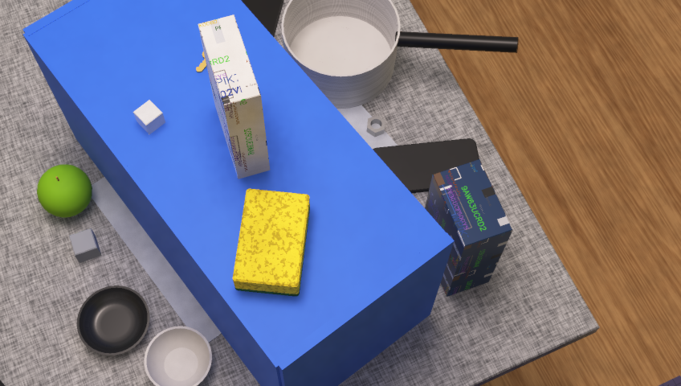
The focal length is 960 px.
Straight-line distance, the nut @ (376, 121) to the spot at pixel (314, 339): 0.5 m.
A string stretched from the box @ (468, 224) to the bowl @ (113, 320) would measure 0.5 m.
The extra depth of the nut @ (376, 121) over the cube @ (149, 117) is 0.3 m.
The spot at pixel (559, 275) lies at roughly 1.3 m from the camera.
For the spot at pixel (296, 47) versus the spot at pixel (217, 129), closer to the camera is the spot at pixel (217, 129).
